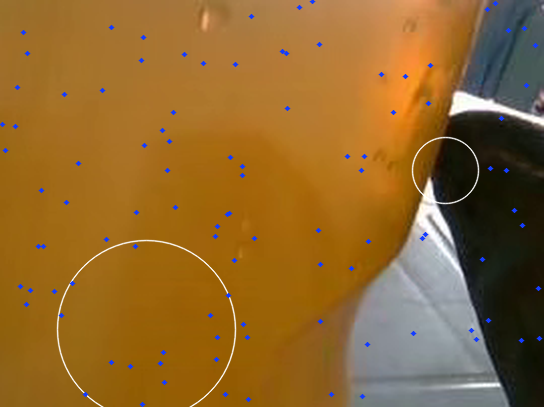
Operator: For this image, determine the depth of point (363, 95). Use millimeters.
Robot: 70 millimetres.
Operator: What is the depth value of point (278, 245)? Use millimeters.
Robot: 75 millimetres.
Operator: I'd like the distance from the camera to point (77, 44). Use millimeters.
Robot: 65 millimetres.
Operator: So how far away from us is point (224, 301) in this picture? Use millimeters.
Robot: 78 millimetres.
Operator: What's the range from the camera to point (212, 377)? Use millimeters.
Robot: 82 millimetres.
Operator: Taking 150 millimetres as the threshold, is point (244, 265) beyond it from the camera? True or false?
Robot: False.
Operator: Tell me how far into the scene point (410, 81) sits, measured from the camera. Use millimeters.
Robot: 71 millimetres.
